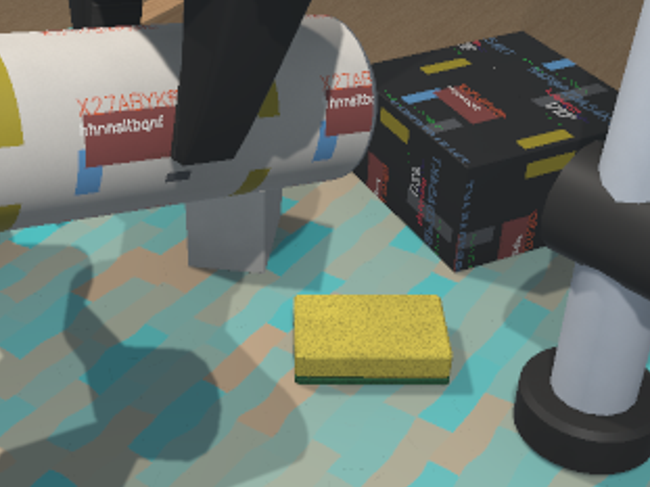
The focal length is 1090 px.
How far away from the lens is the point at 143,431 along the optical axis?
0.675 m

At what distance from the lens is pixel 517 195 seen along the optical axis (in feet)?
2.656

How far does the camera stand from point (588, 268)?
61.0 cm

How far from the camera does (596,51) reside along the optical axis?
260.8 cm

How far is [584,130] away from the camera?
81.9 centimetres

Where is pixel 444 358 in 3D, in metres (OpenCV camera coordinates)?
(0.076, 0.074, 0.707)

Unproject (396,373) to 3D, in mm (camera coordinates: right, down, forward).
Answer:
(46, 85, 713)

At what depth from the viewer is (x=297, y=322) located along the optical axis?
72.8 centimetres

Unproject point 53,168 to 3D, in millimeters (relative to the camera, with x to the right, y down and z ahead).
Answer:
(-70, -19, 276)

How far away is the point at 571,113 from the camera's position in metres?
0.840

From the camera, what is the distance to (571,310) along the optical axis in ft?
2.080

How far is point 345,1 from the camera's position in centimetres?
282.7
